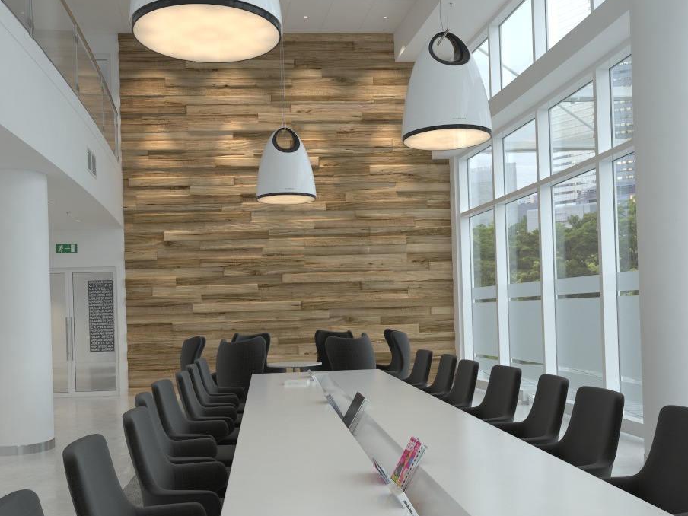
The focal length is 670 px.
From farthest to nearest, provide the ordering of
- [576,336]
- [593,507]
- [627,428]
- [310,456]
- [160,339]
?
[160,339], [576,336], [627,428], [310,456], [593,507]

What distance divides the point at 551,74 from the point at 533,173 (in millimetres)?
1935

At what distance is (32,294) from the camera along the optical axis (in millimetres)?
7355

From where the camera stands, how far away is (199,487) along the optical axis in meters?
3.61

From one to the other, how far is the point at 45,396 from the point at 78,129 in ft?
10.8

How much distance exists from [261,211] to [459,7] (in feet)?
16.0

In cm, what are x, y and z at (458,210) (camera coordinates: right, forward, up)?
(215, 1279, 89)

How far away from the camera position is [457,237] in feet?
41.8

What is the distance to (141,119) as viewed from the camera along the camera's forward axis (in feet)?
41.7

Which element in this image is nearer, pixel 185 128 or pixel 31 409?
pixel 31 409

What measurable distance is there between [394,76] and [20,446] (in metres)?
9.28

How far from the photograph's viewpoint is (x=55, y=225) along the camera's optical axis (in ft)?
39.1

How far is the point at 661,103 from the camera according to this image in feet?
18.7

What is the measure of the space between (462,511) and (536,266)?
26.8 ft

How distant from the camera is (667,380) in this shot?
554cm

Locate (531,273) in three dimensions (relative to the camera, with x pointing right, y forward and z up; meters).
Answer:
(2.84, 10.26, -0.24)

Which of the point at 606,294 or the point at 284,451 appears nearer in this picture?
the point at 284,451

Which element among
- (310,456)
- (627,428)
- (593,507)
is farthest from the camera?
(627,428)

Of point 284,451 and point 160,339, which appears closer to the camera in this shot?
point 284,451

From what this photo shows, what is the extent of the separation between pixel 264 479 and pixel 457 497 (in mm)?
848

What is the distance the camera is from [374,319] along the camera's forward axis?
12.8 m

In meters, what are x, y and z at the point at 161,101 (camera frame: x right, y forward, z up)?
(-3.39, 12.77, 2.90)

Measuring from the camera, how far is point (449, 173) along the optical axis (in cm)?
1307
